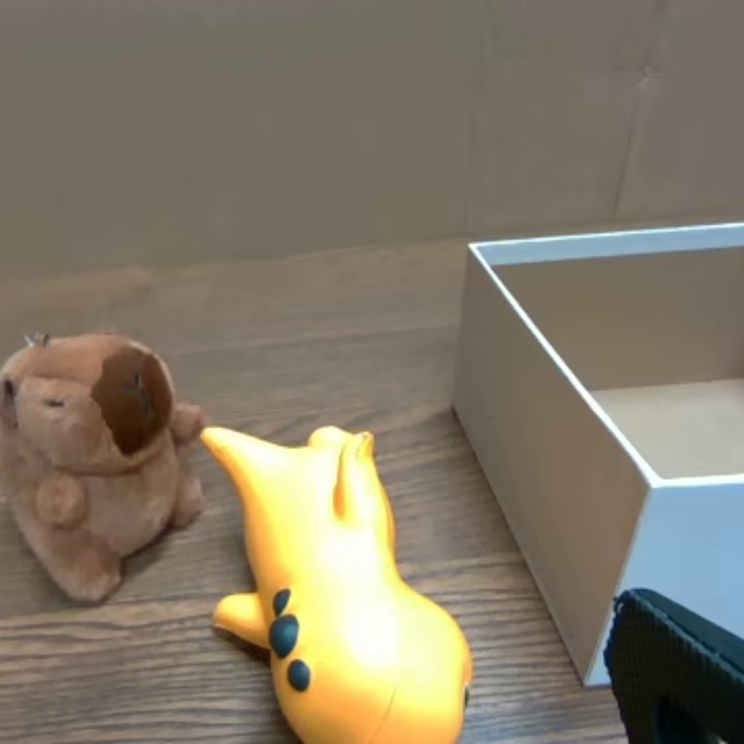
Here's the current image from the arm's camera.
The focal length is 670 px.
nearest to tool tip (the yellow toy at <344, 608> vs the brown plush toy at <98, 455>) - the yellow toy
